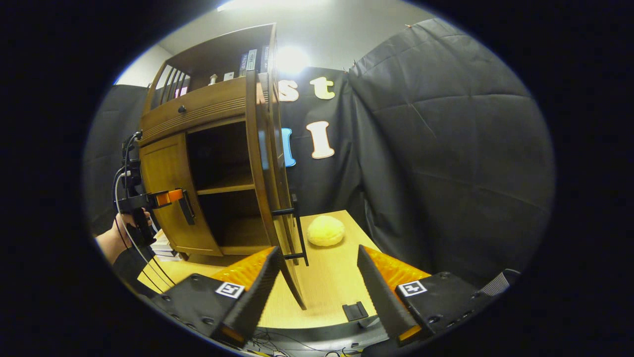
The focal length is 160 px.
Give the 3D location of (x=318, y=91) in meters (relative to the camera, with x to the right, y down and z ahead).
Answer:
(0.007, -0.848, 1.112)

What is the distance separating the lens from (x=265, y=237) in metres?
0.594

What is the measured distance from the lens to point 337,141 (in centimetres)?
115.1

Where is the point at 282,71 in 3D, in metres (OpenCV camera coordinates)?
(-0.306, -1.071, 1.019)

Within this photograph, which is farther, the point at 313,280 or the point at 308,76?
the point at 308,76

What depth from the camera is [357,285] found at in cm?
39.9

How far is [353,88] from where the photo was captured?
1.050m

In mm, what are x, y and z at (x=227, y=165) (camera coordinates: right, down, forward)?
(-440, -91, 678)

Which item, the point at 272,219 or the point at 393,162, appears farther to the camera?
the point at 393,162

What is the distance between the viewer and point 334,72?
112.3cm

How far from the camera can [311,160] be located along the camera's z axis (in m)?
1.135

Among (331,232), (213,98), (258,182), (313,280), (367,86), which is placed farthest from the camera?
(367,86)

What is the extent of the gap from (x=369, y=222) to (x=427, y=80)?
1.078 meters

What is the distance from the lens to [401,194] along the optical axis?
0.846 m

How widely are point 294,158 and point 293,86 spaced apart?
69.0cm

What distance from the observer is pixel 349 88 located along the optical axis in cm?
111.8

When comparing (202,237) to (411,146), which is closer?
(202,237)

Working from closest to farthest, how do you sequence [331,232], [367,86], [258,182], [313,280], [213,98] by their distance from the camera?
1. [258,182]
2. [213,98]
3. [313,280]
4. [331,232]
5. [367,86]

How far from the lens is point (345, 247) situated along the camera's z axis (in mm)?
622

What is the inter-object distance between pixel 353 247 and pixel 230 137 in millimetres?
799

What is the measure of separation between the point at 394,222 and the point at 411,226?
0.131 meters

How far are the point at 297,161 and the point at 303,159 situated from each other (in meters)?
0.042

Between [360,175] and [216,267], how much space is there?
44.40 inches
